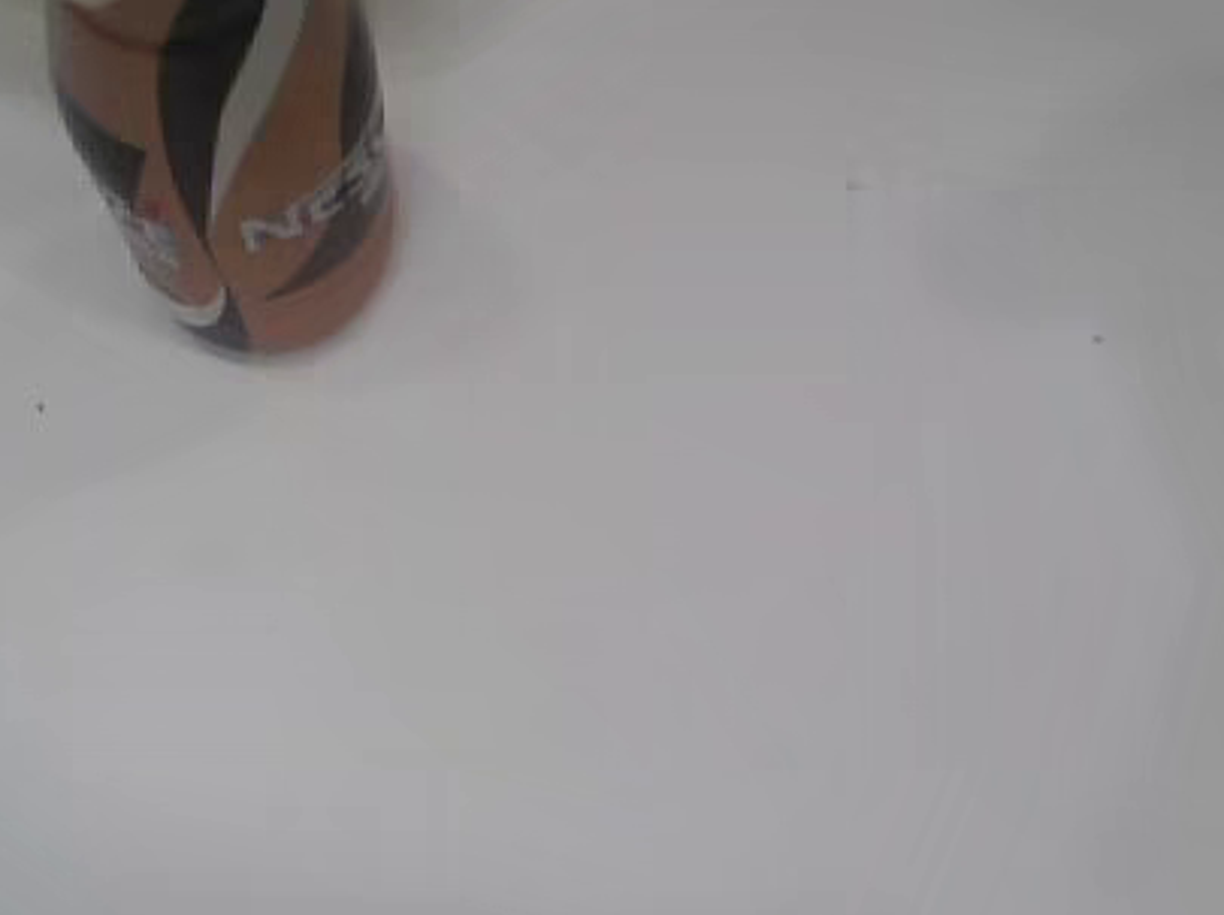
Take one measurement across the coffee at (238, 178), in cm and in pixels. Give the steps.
Real span ≈ 5.7 cm
Edges: (95, 178), (391, 178)
Apparent span = 391 − 95 = 296 px
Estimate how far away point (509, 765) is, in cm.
31.9
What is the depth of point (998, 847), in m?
0.316
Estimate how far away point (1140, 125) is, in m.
0.341
